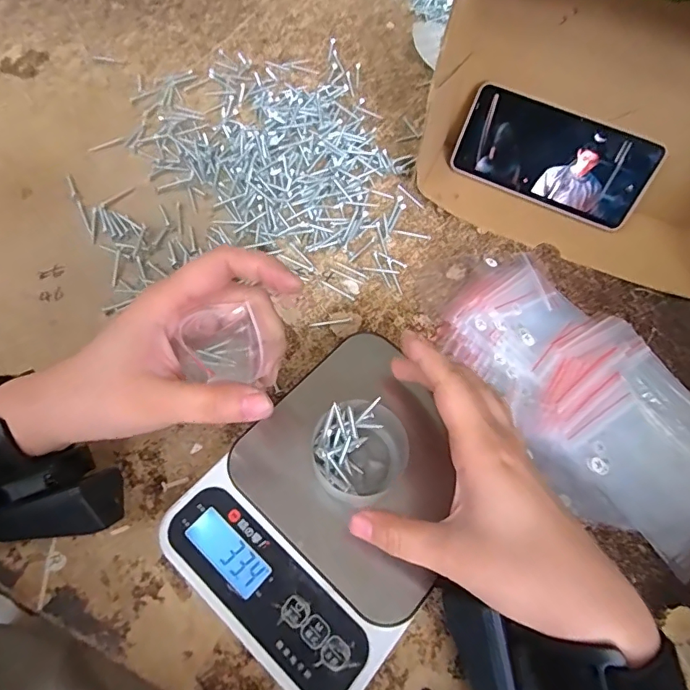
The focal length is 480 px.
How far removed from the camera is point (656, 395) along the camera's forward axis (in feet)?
1.172

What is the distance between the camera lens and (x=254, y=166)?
43.3 cm

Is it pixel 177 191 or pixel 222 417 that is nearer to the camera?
pixel 222 417

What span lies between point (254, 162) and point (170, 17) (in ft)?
0.891

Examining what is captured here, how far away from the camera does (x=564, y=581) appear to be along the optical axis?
0.200 metres

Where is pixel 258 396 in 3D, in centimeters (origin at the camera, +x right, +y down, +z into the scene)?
(-4.0, 2.3, 21.8)

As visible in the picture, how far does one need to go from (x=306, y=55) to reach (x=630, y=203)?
0.376 metres

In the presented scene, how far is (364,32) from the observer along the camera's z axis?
1.867ft

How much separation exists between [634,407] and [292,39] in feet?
1.718

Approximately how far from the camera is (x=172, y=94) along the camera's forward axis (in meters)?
0.486

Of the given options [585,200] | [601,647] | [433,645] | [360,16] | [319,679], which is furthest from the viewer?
[360,16]

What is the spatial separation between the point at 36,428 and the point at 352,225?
0.934 feet

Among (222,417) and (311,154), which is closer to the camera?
(222,417)

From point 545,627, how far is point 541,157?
0.379m

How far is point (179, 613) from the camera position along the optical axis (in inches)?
10.94

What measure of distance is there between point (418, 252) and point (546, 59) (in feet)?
0.613

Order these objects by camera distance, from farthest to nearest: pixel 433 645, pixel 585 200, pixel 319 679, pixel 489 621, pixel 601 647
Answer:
pixel 585 200 → pixel 433 645 → pixel 319 679 → pixel 489 621 → pixel 601 647

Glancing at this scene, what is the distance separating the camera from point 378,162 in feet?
1.499

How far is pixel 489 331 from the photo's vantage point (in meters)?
0.371

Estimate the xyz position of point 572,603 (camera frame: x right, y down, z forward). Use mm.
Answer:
(94, 106, 196)

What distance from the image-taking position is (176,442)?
32.5 cm

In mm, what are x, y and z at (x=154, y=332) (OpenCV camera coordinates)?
(-89, -6, 223)

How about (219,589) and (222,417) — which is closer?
(222,417)
